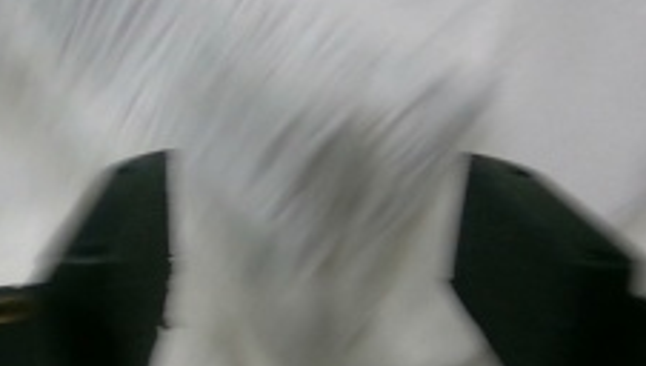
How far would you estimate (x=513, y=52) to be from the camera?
27.3 cm

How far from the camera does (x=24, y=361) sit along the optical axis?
5.5 centimetres

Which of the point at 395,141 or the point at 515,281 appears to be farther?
the point at 395,141

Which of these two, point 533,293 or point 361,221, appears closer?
point 533,293

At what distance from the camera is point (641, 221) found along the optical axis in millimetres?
219

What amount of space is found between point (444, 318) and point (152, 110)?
5.95 inches

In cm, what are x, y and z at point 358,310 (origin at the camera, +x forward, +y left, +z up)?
(20.3, -1.1, -4.1)

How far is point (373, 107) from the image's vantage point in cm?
25.7

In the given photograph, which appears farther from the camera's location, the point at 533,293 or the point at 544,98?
the point at 544,98

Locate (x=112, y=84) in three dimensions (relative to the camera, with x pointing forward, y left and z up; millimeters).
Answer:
(281, 98, 46)

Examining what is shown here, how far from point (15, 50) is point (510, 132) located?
240mm

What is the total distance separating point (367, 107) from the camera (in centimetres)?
25.7

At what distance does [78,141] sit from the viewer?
0.260 metres

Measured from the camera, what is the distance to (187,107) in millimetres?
267

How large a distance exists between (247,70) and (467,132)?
0.327 ft

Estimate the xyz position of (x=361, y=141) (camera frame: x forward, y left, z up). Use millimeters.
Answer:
(246, -14, 16)

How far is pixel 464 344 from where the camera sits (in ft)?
0.632

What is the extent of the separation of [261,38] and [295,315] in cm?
14.3

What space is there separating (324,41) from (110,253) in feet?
0.758

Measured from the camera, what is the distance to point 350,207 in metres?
0.228

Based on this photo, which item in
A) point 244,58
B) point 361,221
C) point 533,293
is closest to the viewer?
point 533,293

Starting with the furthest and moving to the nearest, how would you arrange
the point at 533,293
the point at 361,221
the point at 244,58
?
the point at 244,58 > the point at 361,221 > the point at 533,293
